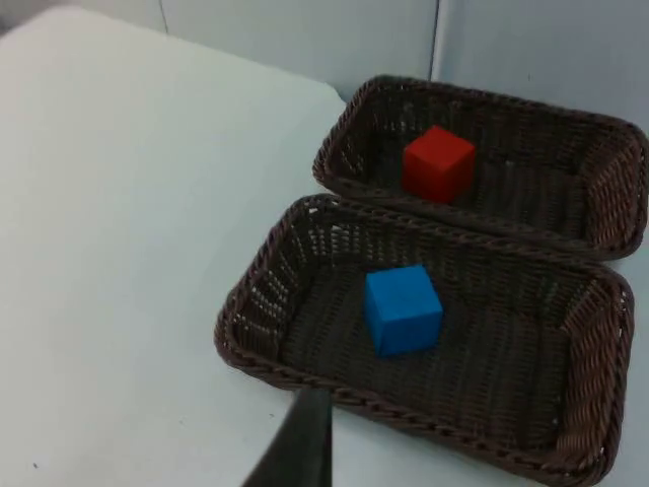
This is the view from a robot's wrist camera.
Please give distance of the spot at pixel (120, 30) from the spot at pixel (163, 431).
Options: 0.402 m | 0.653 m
0.653 m
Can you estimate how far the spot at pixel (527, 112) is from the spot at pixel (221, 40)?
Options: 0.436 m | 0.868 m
0.436 m
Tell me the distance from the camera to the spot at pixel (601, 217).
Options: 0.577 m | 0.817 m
0.577 m
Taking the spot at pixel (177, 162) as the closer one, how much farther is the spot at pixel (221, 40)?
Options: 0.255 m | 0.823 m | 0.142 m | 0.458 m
0.142 m
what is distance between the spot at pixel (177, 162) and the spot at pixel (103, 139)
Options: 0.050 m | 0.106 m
0.106 m
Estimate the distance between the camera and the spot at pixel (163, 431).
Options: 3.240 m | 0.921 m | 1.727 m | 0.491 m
0.491 m
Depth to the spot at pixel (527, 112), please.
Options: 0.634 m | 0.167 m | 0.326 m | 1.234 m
0.634 m
